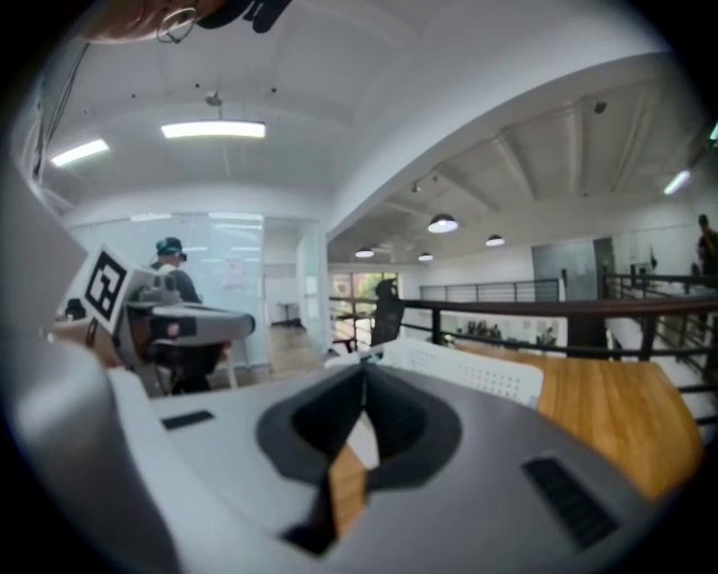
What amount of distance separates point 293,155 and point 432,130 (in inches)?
109.72

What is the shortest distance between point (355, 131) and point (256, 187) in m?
1.84

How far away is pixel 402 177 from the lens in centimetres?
142.6

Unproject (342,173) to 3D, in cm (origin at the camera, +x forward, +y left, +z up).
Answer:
(248.4, 34.7, 179.8)

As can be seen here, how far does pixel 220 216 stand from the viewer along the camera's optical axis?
206.0 cm

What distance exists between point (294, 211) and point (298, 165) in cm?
99.2

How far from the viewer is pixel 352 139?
7.036ft

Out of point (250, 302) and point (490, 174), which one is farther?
point (490, 174)

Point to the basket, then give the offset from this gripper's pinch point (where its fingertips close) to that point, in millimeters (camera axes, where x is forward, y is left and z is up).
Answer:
(466, 368), offset (207, -232, -137)

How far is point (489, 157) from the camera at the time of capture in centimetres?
264.4

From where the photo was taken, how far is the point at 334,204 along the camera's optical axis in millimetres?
2702

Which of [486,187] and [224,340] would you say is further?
[486,187]

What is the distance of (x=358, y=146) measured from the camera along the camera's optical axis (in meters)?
2.01

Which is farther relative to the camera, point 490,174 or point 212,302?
point 490,174

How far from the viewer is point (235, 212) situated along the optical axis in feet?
7.13

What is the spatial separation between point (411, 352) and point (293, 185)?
127.45 inches

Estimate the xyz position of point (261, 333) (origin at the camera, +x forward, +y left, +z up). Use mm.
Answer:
(2314, 1574, -797)

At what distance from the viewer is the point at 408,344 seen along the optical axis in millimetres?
460
